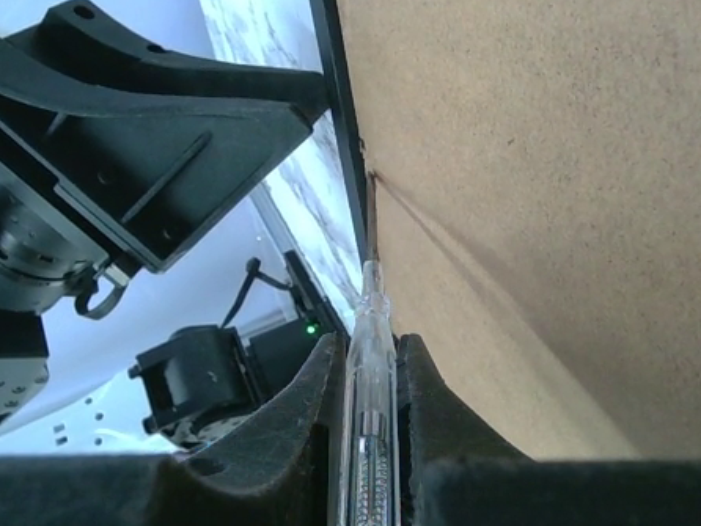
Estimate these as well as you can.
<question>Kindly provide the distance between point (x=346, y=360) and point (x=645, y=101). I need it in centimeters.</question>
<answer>7.4 cm.</answer>
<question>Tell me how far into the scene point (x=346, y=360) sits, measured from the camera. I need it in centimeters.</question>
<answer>12.7 cm.</answer>
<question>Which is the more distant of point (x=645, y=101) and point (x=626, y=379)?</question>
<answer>Point (x=626, y=379).</answer>
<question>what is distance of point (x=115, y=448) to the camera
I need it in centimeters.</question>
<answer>46.5 cm.</answer>
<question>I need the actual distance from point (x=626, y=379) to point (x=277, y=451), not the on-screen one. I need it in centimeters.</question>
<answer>7.1 cm.</answer>
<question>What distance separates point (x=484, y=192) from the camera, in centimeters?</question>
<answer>14.2 cm.</answer>
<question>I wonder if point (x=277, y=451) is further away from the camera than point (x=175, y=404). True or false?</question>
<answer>False.</answer>
